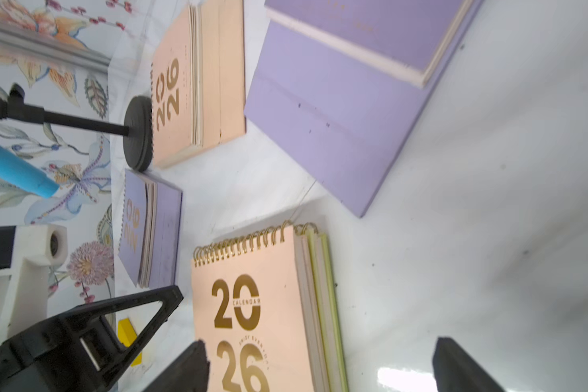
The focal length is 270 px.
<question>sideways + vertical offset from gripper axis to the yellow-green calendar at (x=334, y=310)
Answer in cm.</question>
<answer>Right: 0.9 centimetres / down: 4.2 centimetres</answer>
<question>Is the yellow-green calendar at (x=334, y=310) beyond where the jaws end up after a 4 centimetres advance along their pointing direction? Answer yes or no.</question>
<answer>Yes</answer>
